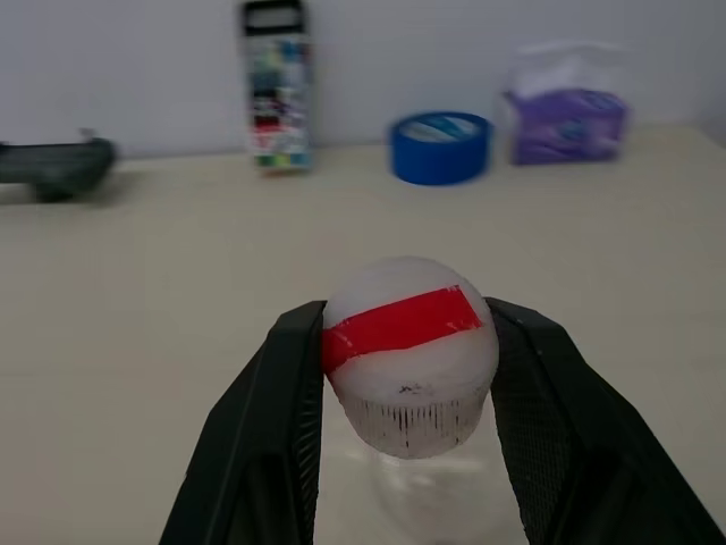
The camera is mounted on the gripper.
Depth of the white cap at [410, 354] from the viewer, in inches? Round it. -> ~3in
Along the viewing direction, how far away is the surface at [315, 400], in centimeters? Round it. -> ~8cm
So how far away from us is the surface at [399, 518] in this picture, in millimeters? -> ~221mm
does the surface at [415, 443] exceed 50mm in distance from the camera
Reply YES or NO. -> YES
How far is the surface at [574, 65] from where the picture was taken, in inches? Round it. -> ~20in
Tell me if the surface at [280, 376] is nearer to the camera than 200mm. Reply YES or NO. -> YES
